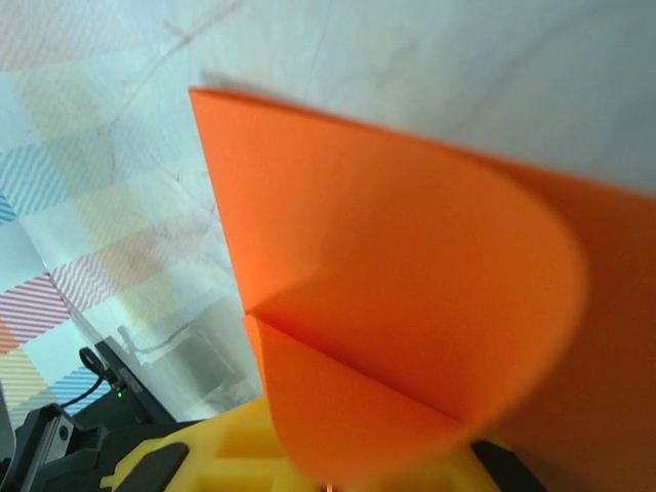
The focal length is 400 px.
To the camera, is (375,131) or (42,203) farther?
(42,203)

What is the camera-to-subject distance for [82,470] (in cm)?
13.5

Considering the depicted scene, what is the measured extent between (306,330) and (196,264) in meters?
0.052

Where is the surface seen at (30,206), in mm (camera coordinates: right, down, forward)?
(-260, -36, 354)

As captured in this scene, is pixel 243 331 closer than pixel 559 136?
No

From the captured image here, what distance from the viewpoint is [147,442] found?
5.76 inches

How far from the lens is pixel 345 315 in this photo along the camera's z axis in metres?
0.077

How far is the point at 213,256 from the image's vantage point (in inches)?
4.42

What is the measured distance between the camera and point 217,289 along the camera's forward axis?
122mm

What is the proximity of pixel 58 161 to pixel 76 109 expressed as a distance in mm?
71

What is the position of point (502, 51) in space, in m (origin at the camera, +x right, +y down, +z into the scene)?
(0.017, -0.019, 0.038)

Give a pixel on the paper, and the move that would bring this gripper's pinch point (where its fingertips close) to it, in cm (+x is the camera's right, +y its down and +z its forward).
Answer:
(410,277), offset (1.2, -3.1, -3.1)

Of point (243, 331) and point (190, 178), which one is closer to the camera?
point (190, 178)

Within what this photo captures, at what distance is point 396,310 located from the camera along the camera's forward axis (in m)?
0.067

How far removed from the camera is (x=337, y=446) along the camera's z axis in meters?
0.061

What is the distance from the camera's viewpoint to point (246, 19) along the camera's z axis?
61 mm

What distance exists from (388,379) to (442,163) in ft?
0.150

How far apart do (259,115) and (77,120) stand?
0.367 feet
